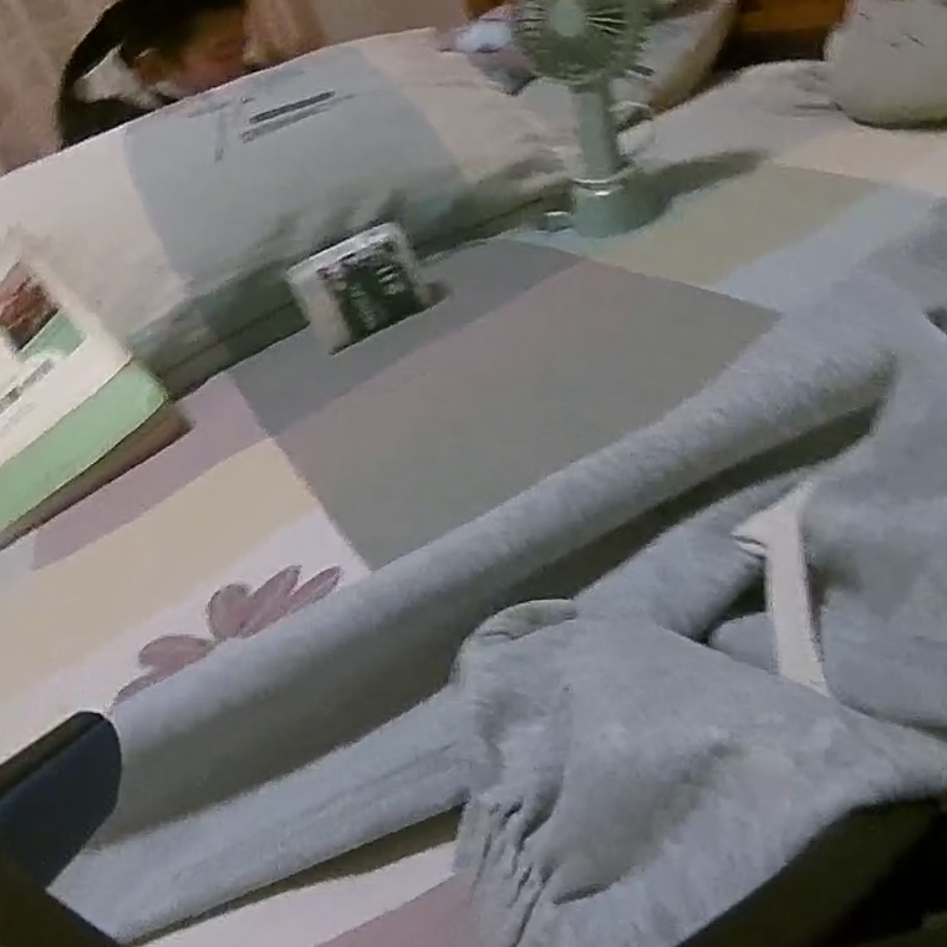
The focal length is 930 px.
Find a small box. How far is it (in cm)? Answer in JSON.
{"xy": [370, 285], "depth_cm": 63.0}
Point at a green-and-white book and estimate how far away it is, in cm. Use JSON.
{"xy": [40, 403], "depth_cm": 65.9}
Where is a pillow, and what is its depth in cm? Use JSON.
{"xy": [314, 167], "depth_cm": 72.0}
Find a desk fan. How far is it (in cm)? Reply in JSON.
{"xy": [594, 80], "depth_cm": 59.6}
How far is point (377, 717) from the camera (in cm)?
28.0
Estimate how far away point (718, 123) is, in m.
0.79
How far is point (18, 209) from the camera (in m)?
0.75
